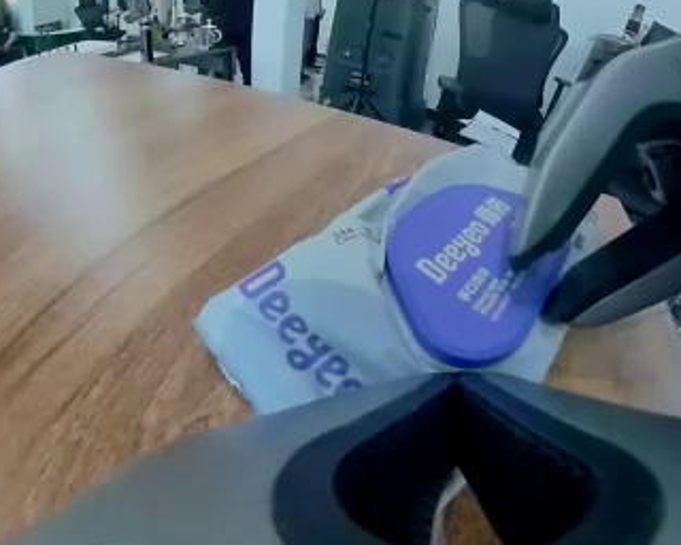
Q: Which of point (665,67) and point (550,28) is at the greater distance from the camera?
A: Point (550,28).
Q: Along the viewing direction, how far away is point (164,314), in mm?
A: 149 millimetres.
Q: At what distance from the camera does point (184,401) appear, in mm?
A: 123 millimetres.
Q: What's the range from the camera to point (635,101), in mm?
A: 59 millimetres.
